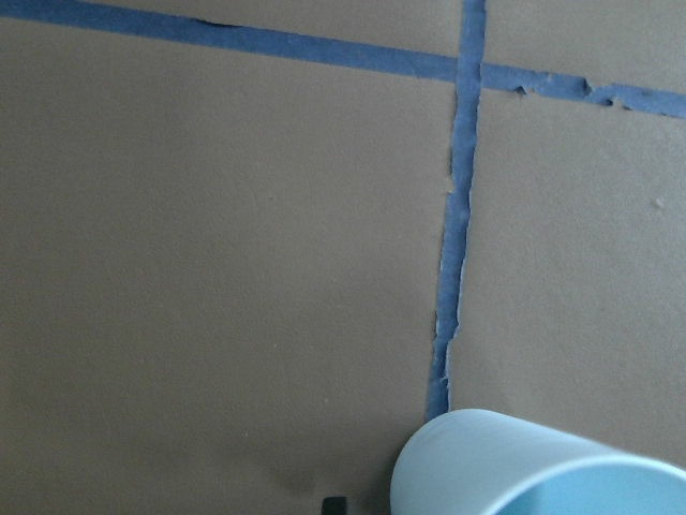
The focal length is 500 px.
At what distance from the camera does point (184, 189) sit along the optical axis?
0.18m

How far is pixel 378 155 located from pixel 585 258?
3.45 inches

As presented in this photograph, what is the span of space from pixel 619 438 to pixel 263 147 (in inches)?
6.66

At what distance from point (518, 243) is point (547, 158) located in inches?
1.37

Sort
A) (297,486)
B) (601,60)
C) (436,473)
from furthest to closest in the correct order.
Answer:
(601,60) > (297,486) > (436,473)

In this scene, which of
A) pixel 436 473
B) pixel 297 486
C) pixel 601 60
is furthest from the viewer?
pixel 601 60

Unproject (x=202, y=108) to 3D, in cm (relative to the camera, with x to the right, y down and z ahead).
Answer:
(-5.1, -5.4, 17.8)

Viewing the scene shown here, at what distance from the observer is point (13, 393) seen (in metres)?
0.17

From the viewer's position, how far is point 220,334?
17.3 centimetres

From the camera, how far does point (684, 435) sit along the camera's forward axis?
0.615 ft

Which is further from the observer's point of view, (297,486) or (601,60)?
(601,60)

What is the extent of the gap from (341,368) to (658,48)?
17.8 cm

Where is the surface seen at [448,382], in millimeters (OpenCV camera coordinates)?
(38, 44, 180)

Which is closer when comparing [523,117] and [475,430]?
[475,430]

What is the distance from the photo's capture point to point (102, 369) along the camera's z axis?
16.9 cm

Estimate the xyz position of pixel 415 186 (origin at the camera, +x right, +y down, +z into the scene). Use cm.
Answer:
(2.7, -2.7, 18.4)

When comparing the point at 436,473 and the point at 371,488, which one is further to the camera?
the point at 371,488

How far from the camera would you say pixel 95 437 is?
167 mm

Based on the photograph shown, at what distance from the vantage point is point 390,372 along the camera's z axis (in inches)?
7.01

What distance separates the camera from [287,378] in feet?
0.57

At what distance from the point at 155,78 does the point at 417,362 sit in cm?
13.8

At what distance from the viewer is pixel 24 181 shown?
17.1cm

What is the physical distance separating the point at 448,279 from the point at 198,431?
0.10 metres
